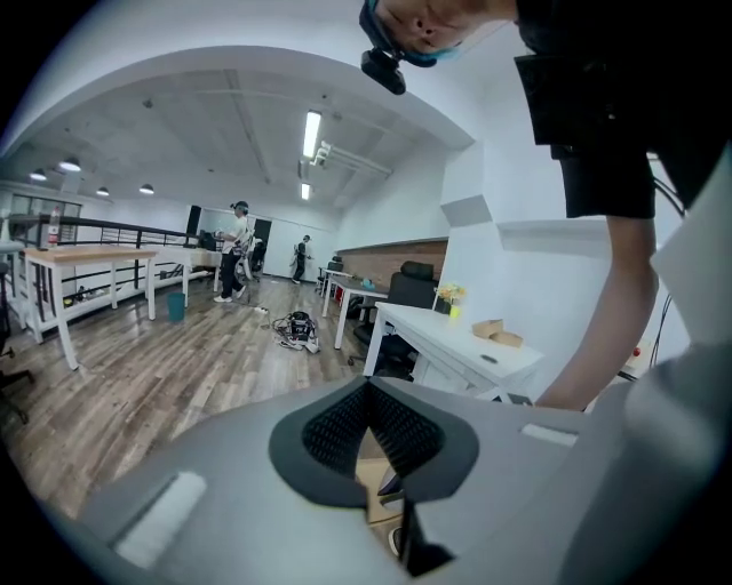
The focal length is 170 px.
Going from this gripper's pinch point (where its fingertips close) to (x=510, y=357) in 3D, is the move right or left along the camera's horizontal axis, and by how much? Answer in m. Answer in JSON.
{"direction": "right", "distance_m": 0.548}

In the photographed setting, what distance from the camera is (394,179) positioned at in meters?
2.575

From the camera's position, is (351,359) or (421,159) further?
(421,159)

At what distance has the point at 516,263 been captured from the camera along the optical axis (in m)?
0.964

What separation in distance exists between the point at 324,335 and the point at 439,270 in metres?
1.593

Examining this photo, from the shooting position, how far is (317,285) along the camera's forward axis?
5455mm

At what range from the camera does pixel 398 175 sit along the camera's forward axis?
246.2cm

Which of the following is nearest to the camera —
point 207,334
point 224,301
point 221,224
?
point 207,334

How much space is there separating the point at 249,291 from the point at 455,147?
158.00 inches

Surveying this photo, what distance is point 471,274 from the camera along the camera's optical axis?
1123 millimetres

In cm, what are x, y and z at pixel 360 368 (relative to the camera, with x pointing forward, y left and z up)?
(161.8, 4.8, -73.4)

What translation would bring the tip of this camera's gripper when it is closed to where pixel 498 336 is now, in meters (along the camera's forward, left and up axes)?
(0.604, -0.638, -0.156)

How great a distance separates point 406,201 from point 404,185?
0.347m

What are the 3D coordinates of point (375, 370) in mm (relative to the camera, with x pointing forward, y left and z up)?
(1415, -86, -663)

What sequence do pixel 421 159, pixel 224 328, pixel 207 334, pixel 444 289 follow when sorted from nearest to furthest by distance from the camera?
pixel 444 289
pixel 207 334
pixel 224 328
pixel 421 159

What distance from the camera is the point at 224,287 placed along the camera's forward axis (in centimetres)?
230.7

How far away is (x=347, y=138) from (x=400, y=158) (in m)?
1.090

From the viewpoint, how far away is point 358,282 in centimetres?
215.1

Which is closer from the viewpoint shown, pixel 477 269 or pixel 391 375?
pixel 477 269

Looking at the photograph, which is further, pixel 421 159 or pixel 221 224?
pixel 221 224

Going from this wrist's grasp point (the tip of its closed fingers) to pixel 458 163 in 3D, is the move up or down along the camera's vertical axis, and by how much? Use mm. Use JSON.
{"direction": "up", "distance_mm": 1096}

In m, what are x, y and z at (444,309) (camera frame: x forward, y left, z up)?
(1.180, -0.565, -0.110)

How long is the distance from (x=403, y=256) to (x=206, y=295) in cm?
326.9

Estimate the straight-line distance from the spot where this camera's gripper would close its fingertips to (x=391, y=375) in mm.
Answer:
1641

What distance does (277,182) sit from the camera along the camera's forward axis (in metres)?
4.655

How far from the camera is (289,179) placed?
14.861 feet

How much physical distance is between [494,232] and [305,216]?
5.457m
